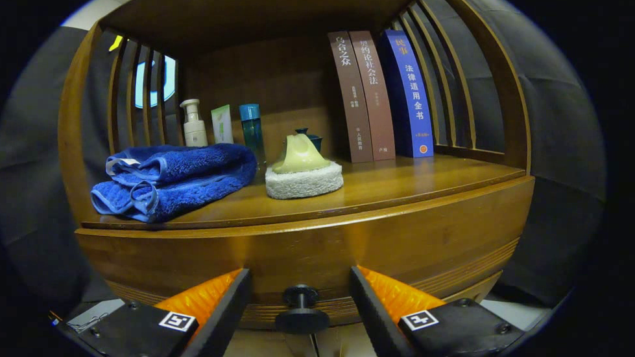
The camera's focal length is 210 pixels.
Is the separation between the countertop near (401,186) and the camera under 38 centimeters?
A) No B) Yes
B
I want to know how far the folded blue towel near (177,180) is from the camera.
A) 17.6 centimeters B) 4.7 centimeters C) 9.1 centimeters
A
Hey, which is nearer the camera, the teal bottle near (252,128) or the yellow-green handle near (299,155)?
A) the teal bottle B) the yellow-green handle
B
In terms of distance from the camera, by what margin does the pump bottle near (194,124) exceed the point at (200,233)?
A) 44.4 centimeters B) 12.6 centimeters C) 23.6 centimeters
C
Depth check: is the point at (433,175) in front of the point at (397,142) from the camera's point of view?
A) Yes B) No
A
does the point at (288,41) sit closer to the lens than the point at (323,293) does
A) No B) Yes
A
